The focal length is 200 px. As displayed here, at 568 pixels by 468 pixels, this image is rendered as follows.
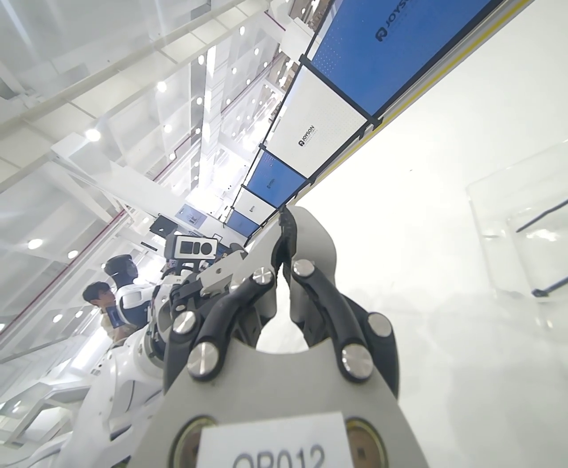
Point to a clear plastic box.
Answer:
[510, 231]

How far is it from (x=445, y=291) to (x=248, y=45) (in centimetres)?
645.5

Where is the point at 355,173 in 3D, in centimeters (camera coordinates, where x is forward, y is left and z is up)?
(47.6, -13.8, 11.2)

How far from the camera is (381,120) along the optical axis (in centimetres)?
208.3

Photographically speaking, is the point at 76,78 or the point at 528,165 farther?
the point at 76,78

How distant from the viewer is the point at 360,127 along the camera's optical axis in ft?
6.968

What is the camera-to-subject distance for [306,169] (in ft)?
9.203

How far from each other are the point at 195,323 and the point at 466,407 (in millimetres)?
162

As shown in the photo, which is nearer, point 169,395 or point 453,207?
point 169,395

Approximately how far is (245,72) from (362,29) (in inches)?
194.08

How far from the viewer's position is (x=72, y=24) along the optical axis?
2300 millimetres

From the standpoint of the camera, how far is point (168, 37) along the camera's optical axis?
10.717 feet

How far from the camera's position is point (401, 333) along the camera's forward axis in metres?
0.176

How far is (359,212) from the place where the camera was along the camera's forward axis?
0.360 metres

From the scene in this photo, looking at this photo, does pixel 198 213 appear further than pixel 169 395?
Yes

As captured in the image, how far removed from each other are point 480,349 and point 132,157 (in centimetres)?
509.0

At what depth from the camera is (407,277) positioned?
20.3 centimetres

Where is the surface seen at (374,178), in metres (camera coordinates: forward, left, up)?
(0.382, -0.148, 0.080)
